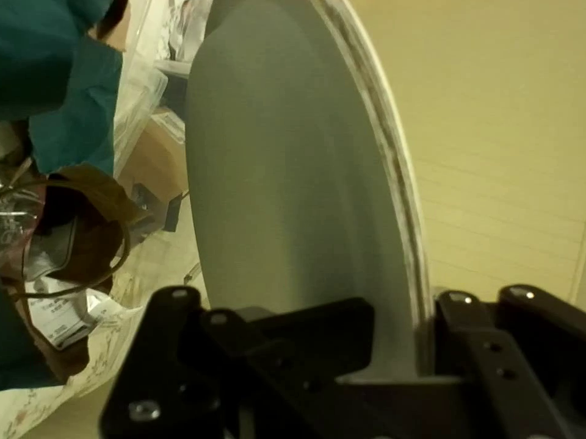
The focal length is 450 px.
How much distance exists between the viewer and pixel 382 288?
12.9 centimetres

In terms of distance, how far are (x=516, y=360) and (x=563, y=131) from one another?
1813mm

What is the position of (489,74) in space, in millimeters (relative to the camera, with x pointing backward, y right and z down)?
(-1590, 685, -508)

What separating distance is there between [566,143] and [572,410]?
5.885ft

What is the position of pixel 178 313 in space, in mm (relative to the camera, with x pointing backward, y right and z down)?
(-113, -29, 24)

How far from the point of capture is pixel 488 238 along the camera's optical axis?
1.533m

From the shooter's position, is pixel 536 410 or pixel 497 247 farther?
pixel 497 247

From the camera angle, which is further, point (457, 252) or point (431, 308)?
point (457, 252)

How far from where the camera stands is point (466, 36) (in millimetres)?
1595

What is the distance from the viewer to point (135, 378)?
0.091 m

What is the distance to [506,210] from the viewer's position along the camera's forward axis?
1.554 m

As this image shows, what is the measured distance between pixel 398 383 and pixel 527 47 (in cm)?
184.5

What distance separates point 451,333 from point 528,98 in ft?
5.761

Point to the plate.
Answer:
(287, 171)

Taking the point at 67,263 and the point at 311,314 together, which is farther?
the point at 67,263

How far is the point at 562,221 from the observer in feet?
5.233

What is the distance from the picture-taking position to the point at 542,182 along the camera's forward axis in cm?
159.2

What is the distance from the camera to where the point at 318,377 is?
0.282 feet
